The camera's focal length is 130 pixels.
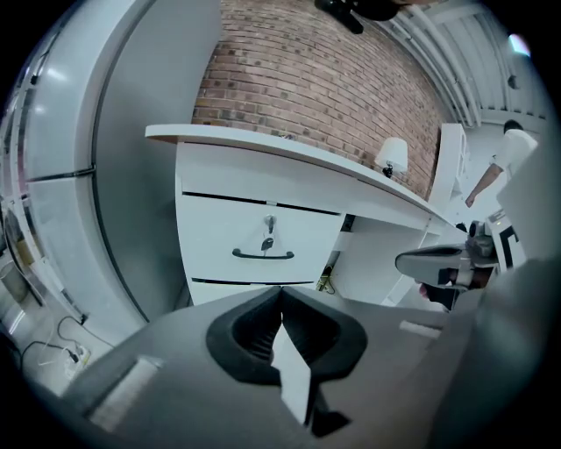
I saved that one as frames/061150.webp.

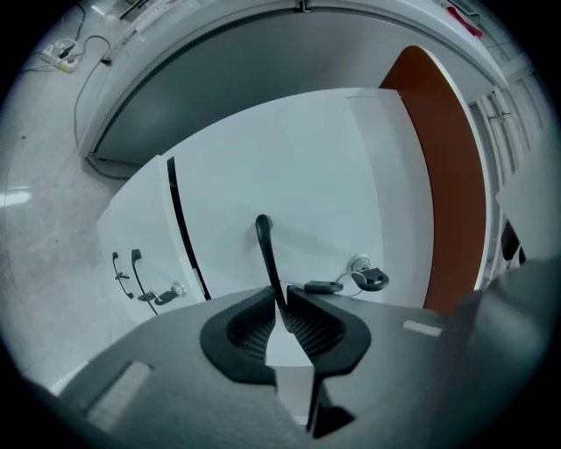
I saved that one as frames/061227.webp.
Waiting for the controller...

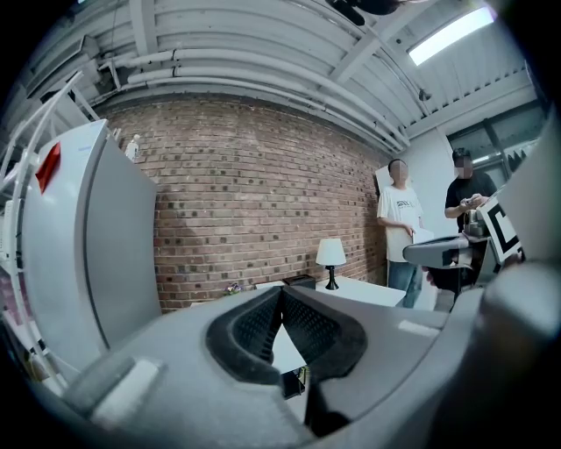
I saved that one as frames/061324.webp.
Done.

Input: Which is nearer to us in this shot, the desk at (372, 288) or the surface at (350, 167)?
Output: desk at (372, 288)
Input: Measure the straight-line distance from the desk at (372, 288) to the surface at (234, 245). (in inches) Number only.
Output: 40.6
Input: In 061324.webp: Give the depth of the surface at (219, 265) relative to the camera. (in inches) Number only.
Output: 31.9
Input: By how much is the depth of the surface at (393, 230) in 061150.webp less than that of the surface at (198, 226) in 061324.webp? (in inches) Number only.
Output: 9.6
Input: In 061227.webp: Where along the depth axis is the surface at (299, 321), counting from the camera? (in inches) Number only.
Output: 3.3
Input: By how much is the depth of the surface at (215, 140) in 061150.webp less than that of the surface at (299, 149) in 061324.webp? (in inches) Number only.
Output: 41.3
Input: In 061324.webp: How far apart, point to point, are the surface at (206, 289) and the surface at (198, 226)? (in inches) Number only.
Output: 16.9
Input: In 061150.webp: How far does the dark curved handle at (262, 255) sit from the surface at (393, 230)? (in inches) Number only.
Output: 26.7
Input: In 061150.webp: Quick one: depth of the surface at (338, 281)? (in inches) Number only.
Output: 36.2
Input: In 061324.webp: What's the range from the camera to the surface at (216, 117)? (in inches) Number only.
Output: 36.2
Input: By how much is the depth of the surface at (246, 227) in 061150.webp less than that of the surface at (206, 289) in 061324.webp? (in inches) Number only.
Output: 20.8
